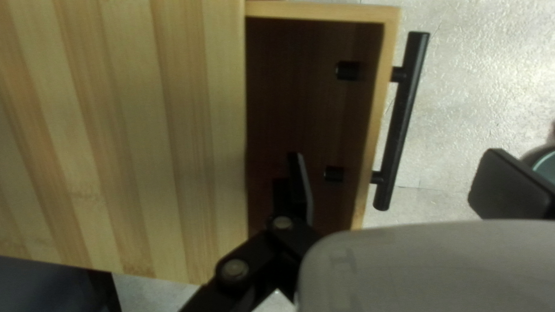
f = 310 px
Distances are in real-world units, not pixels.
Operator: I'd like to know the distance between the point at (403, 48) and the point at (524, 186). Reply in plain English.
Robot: From the point at (403, 48) to the point at (524, 186) it is 7.0 in.
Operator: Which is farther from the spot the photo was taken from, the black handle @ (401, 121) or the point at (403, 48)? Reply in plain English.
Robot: Between the point at (403, 48) and the black handle @ (401, 121), the one that lies farther from the camera is the point at (403, 48).
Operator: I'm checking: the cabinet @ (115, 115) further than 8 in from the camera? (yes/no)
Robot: No
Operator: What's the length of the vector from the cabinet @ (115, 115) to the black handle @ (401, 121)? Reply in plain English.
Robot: A straight line from the cabinet @ (115, 115) to the black handle @ (401, 121) would be 5.4 in long.
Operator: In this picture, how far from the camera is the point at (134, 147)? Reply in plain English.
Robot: The z-distance from the camera to the point at (134, 147) is 6.0 in.
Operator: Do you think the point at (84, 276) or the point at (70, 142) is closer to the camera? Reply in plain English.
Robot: In the depth comparison of the point at (84, 276) and the point at (70, 142), the closer one is the point at (70, 142).
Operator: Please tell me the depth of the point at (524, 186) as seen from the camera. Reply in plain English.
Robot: Looking through the camera, the point at (524, 186) is about 4.7 in away.
